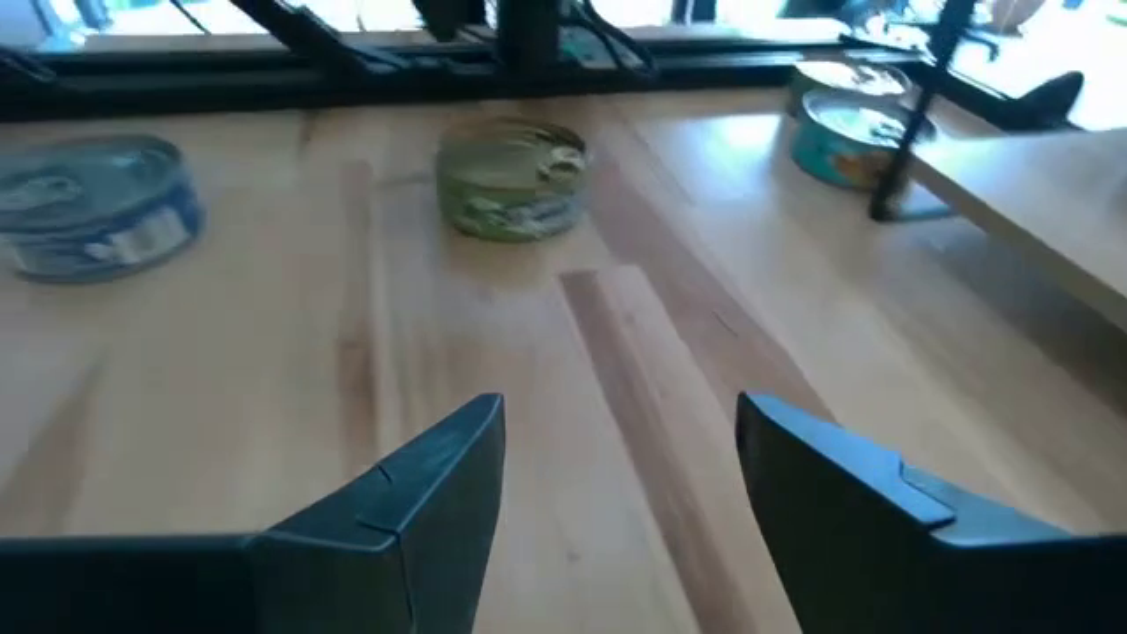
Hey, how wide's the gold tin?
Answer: 7.7 cm.
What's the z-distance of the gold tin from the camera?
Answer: 29.7 cm.
